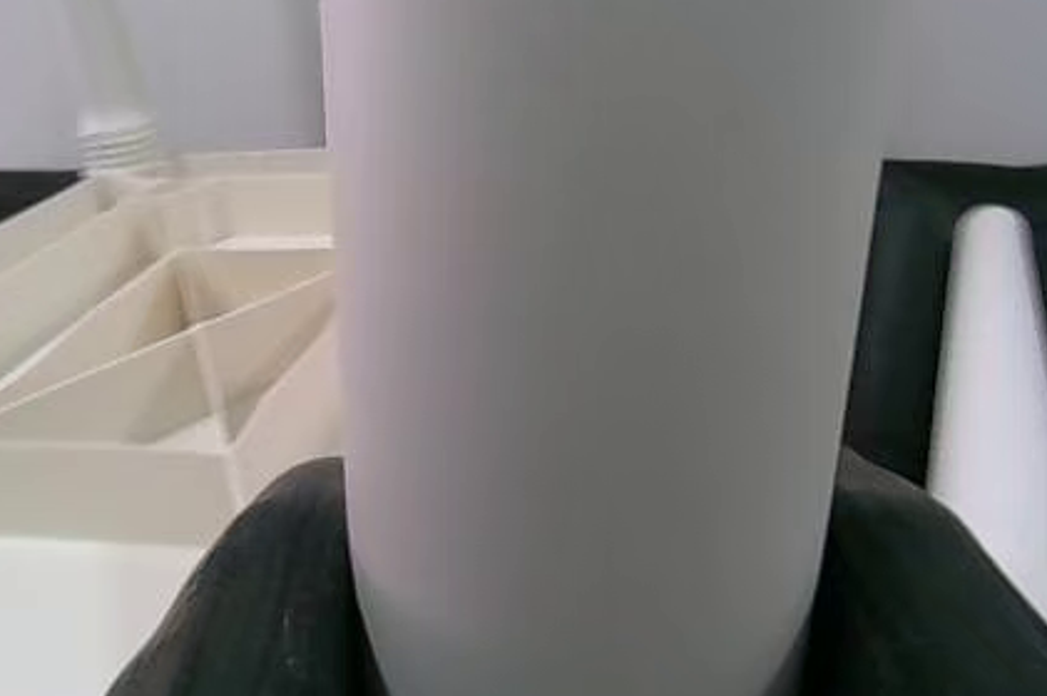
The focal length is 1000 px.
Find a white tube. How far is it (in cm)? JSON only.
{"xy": [605, 26], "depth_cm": 5.3}
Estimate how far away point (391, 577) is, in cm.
6.5
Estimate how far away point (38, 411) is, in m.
0.318
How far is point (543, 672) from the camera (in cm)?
6.2
